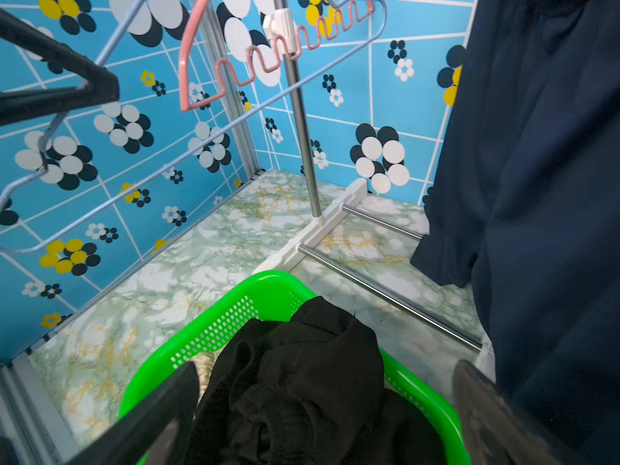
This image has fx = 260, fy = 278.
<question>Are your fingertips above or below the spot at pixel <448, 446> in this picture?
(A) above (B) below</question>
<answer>A</answer>
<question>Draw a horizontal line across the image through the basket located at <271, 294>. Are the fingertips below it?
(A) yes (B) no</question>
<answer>A</answer>
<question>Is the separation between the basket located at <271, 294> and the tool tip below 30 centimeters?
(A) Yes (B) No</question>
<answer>B</answer>
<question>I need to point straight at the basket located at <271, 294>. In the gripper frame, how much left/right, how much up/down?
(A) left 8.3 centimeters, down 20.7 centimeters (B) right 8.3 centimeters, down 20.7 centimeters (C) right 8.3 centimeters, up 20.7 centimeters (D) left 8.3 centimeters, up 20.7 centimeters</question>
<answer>A</answer>
